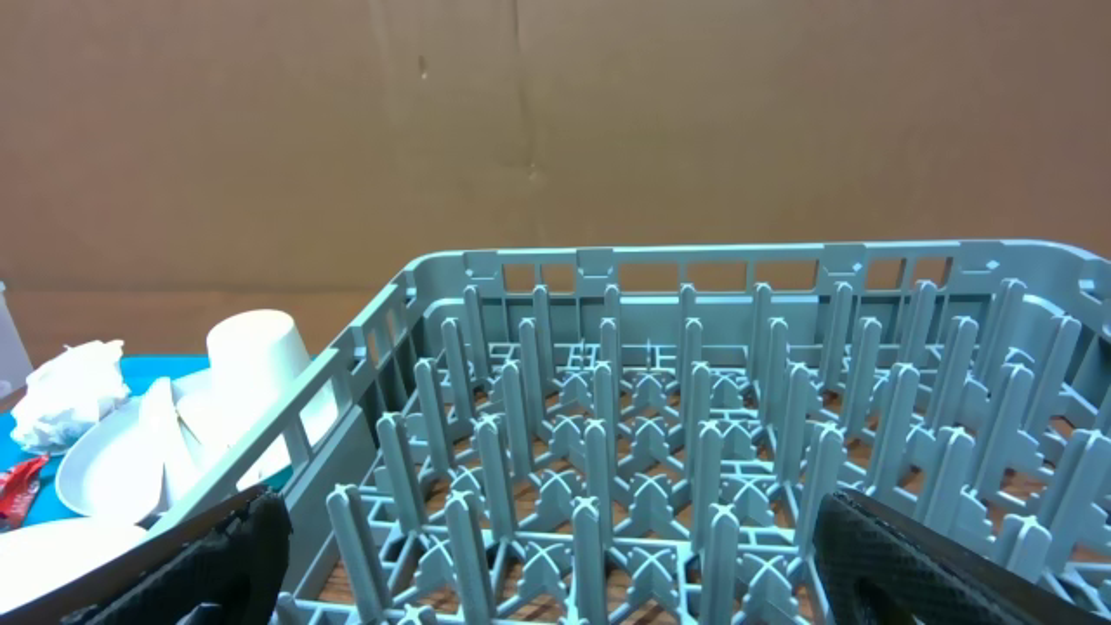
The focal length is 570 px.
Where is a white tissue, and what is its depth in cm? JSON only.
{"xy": [75, 388], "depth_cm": 41.0}
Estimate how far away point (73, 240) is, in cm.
73.7
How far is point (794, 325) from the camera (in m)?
0.449
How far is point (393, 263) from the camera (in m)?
0.672
